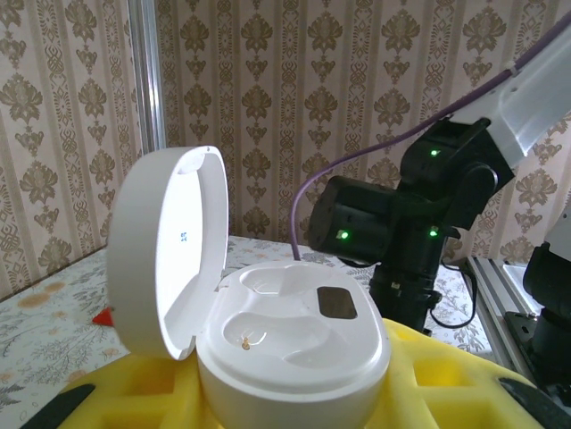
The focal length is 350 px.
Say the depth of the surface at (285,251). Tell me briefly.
29 inches or so.
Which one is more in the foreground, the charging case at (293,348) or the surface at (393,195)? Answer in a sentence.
The charging case at (293,348) is in front.
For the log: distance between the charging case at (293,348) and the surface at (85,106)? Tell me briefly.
About 29 inches.
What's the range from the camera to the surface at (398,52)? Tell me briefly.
About 25 inches from the camera.
